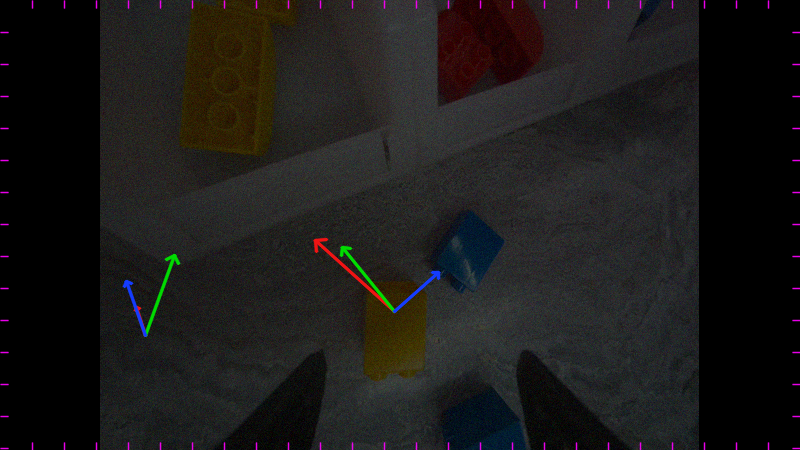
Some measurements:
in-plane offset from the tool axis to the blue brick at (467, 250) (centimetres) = 3.1 to the right and 0.1 up
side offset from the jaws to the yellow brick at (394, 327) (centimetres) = 1.3 to the left
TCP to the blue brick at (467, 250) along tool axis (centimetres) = 7.3
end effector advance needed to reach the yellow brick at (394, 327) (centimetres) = 3.3
